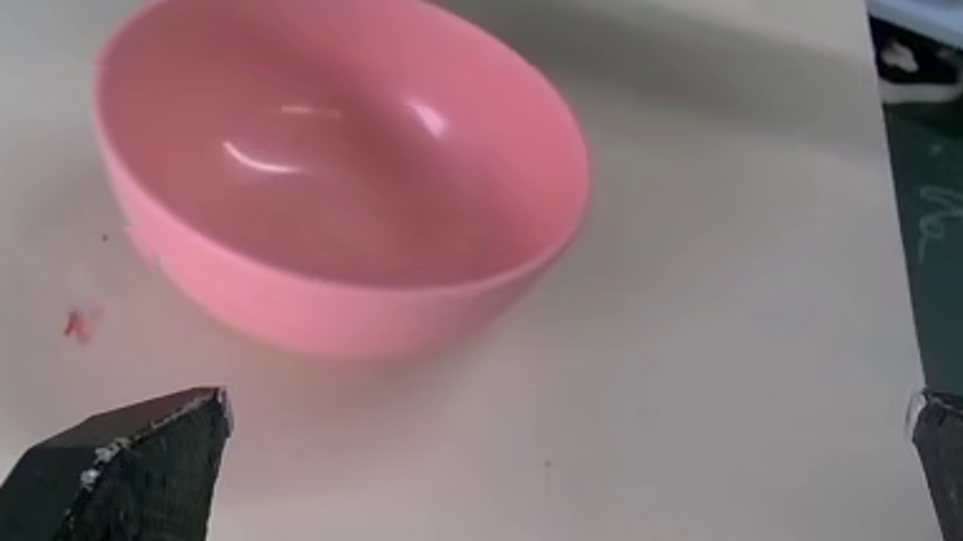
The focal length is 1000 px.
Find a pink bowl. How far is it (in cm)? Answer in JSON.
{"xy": [338, 159], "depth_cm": 30.5}
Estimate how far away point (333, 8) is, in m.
0.291
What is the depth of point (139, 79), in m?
0.261
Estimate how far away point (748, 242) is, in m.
0.335
